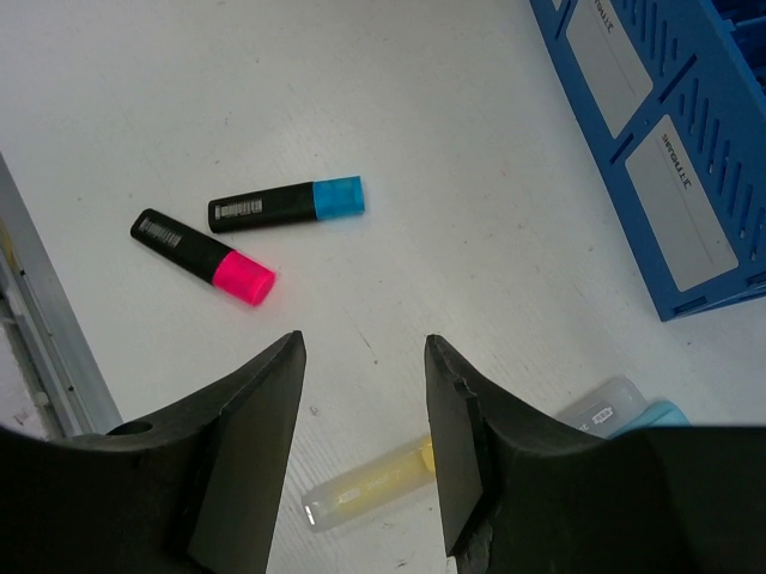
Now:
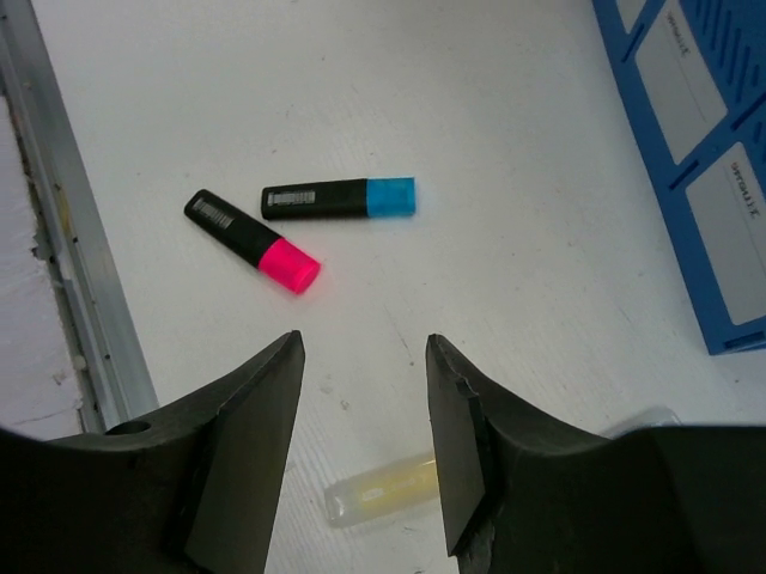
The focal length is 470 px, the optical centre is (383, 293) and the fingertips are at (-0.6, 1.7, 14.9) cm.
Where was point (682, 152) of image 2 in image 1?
[618, 126]
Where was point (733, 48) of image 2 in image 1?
[651, 22]
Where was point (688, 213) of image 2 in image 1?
[630, 185]
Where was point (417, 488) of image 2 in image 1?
[392, 484]
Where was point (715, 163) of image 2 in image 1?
[648, 135]
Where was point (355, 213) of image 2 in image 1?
[305, 217]
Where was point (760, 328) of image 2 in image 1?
[703, 292]
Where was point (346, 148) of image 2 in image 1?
[289, 152]
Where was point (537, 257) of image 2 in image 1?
[489, 243]
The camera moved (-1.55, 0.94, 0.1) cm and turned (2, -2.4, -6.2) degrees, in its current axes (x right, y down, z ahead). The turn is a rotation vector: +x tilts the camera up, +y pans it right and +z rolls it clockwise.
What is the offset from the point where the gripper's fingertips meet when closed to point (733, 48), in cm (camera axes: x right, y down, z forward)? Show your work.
Match in image 1: (651, 22)
Lens distortion: small
Corrected for the turn = (651, 22) rotated by (-2, 2.4, 6.2) degrees = (700, 68)
Shift in x = 700 - 733 = -33 px
Pixels from centre = 700 - 383 = 317 px
Depth = (focal length * move right - pixels from centre * move ahead) / shift = (470 * (-1.55) - 317 * 0.1) / (-33) = (-728.5 - 31.7) / (-33) = -760.2 / (-33) = 23.0 cm
Right of the camera: about 17.3 cm
Down from the camera: about -12.2 cm
Offset = (right, down, depth) - fingertips = (17.3, -12.2, 23.0) - (-0.6, 1.7, 14.9) = (17.9, -13.9, 8.1) cm
Between the fingers? no
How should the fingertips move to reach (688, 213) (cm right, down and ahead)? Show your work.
Match in image 1: (630, 185)
Lens distortion: small, but there's too little parallax to triangulate reliably
Depth by eye: about 28.3 cm
Right of the camera: about 18.6 cm
Down from the camera: about -4.9 cm
Offset = (right, down, depth) - fingertips = (18.6, -4.9, 28.3) - (-0.6, 1.7, 14.9) = (19.2, -6.6, 13.4) cm
Between the fingers? no
